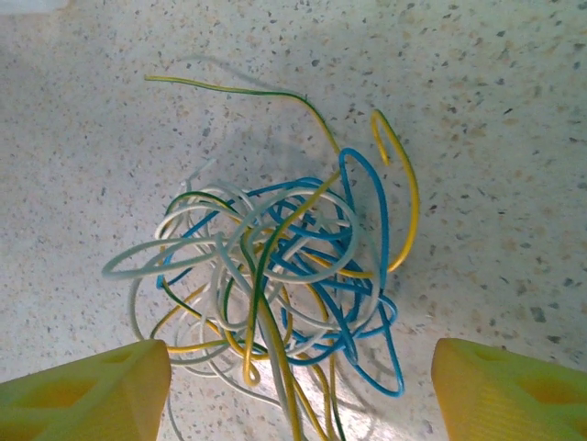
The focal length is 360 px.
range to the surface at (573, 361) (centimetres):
10.3
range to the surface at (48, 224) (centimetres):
24.4
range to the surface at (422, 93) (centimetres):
12.7
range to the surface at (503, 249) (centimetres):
11.3
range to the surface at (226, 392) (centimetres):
16.3
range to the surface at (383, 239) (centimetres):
12.9
